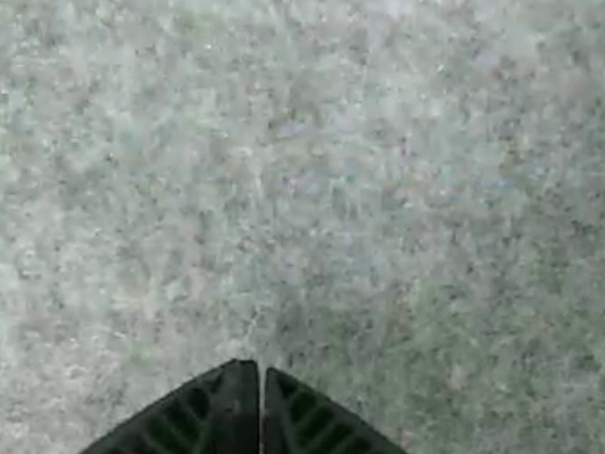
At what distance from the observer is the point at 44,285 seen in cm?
14.2

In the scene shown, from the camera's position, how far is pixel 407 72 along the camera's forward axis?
0.470ft

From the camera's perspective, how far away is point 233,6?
14.7 cm

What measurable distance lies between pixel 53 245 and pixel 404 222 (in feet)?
0.201

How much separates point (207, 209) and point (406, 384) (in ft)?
0.149

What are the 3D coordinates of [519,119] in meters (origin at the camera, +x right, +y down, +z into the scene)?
(0.038, -0.019, 0.141)

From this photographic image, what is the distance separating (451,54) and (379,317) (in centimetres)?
4.8

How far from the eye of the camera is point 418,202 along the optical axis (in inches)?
5.52

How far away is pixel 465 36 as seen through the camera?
144mm

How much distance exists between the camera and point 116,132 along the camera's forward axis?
145 millimetres

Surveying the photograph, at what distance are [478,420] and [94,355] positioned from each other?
6.6 centimetres

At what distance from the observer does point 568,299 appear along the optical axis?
13.6 cm

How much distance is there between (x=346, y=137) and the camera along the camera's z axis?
14.2cm

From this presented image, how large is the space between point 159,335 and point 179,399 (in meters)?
0.026

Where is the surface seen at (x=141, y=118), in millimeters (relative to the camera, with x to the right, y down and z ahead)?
(-29, -19, 145)

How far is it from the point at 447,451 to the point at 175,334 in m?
0.050

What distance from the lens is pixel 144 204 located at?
0.143 metres

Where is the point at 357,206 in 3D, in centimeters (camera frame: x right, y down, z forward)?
(1.0, -0.4, 14.1)
